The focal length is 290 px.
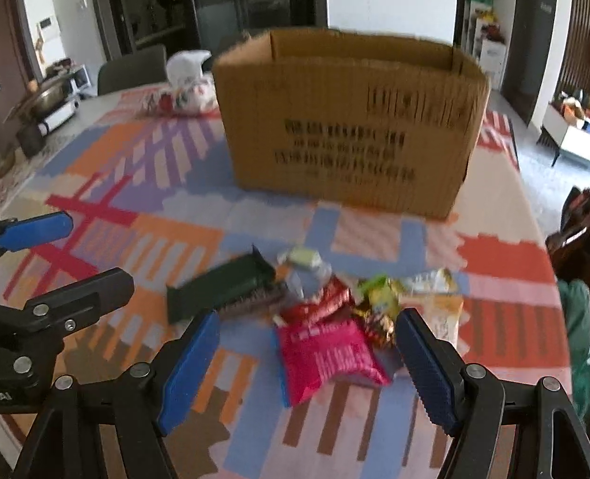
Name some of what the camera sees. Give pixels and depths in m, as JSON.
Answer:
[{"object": "pink packet", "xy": [327, 355], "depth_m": 0.164}, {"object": "tabletop", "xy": [515, 275], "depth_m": 0.212}, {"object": "dark green packet", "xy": [218, 284], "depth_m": 0.219}, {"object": "open cardboard box", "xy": [350, 133], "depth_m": 0.223}]

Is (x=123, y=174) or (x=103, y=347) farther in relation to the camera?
(x=123, y=174)

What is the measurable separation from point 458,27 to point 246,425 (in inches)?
178.33

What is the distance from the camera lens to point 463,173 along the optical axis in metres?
0.21

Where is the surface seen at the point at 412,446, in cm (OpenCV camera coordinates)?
(7.4, 13.6, 14.1)

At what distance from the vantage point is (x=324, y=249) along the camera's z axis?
256mm

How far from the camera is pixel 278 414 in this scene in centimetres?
16.8

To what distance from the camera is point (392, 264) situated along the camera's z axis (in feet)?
0.78

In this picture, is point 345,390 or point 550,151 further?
point 550,151

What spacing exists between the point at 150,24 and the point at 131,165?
2910 millimetres

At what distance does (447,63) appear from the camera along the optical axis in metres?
0.25

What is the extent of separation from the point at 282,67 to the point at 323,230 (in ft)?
0.49

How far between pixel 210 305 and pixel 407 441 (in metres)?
0.17

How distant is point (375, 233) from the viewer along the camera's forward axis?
0.26m

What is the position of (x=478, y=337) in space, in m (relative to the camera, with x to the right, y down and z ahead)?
(0.141, 0.077, 0.183)

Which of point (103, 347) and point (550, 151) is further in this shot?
point (550, 151)

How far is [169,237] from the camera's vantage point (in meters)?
0.28

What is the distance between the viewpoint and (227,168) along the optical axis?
1.162 ft
